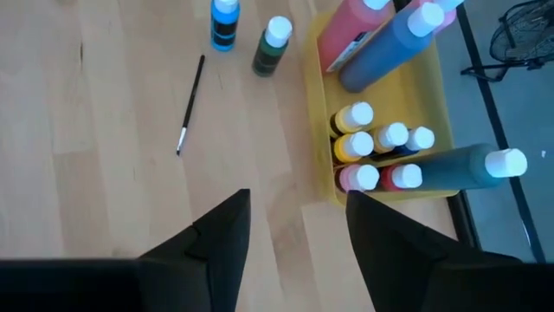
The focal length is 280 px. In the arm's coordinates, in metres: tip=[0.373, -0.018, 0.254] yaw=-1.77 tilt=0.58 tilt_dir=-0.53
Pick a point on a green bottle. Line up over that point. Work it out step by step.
Green bottle: at (273, 39)
Going straight down, the gripper lands at: (240, 206)
Error right in the image: about 0.024 m
Error up in the image: about 0.183 m
Image right, in the arm's axes = (cos(yaw), sin(yaw)) = (cos(-1.77), sin(-1.77)) = (-0.198, -0.980)
Image up, in the arm's axes = (-sin(yaw), cos(yaw)) = (0.980, -0.198)
Move = error right * image right + error up * image up = 0.024 * (-0.198, -0.980) + 0.183 * (0.980, -0.198) = (0.175, -0.060) m
New position = tip + move = (0.373, -0.018) + (0.175, -0.060) = (0.548, -0.078) m
Length of the move = sqrt(0.175^2 + (-0.060)^2) = 0.185 m
Lined up before moving (within 0.02 m)? 0.185 >= 0.02, so no
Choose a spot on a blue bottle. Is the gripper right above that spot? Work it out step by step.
Blue bottle: at (402, 38)
Going straight down, the gripper lands at: (240, 206)
Error right in the image: about 0.155 m
Error up in the image: about 0.176 m
Image right, in the arm's axes = (cos(yaw), sin(yaw)) = (cos(-1.77), sin(-1.77)) = (-0.198, -0.980)
Image up, in the arm's axes = (-sin(yaw), cos(yaw)) = (0.980, -0.198)
Move = error right * image right + error up * image up = 0.155 * (-0.198, -0.980) + 0.176 * (0.980, -0.198) = (0.142, -0.187) m
New position = tip + move = (0.373, -0.018) + (0.142, -0.187) = (0.515, -0.205) m
Length of the move = sqrt(0.142^2 + (-0.187)^2) = 0.235 m
Lined up (within 0.02 m)? 0.235 >= 0.02, so no
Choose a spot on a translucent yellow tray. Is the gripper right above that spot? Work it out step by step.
Translucent yellow tray: at (404, 98)
Going straight down, the gripper lands at: (240, 206)
Error right in the image: about 0.258 m
Error up in the image: about 0.172 m
Image right, in the arm's axes = (cos(yaw), sin(yaw)) = (cos(-1.77), sin(-1.77)) = (-0.198, -0.980)
Image up, in the arm's axes = (-sin(yaw), cos(yaw)) = (0.980, -0.198)
Move = error right * image right + error up * image up = 0.258 * (-0.198, -0.980) + 0.172 * (0.980, -0.198) = (0.117, -0.287) m
New position = tip + move = (0.373, -0.018) + (0.117, -0.287) = (0.490, -0.305) m
Length of the move = sqrt(0.117^2 + (-0.287)^2) = 0.310 m
Lined up (within 0.02 m)? 0.310 >= 0.02, so no
